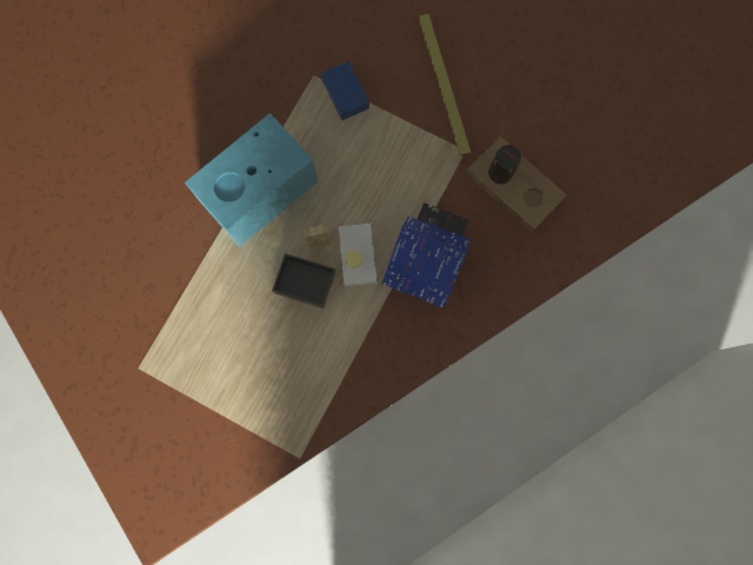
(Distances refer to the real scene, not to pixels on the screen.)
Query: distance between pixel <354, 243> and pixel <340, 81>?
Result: About 21.7cm.
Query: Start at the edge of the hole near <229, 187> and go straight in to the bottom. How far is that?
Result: About 0.6cm.
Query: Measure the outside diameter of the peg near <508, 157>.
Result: About 3.1cm.
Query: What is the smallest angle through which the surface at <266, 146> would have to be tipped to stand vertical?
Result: About 90 degrees.
